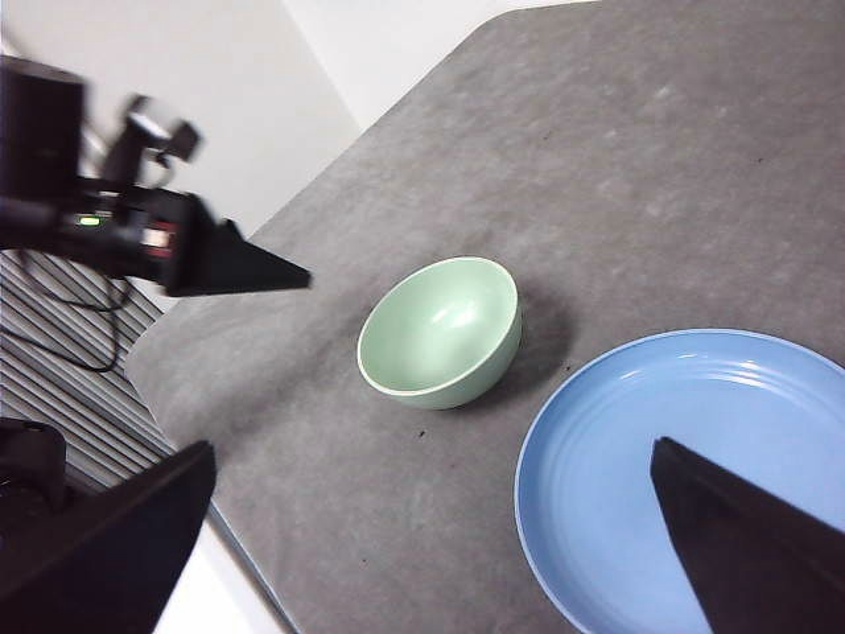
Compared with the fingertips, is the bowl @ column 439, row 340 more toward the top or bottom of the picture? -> Top
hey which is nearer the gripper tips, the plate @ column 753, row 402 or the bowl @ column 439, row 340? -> The plate
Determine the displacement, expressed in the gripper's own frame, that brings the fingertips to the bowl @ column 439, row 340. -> Right by 0.5 cm; down by 13.3 cm; forward by 36.4 cm
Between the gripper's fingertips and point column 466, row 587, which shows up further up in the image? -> The gripper's fingertips
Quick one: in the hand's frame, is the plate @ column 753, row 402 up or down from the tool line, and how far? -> Down by 10.2 cm
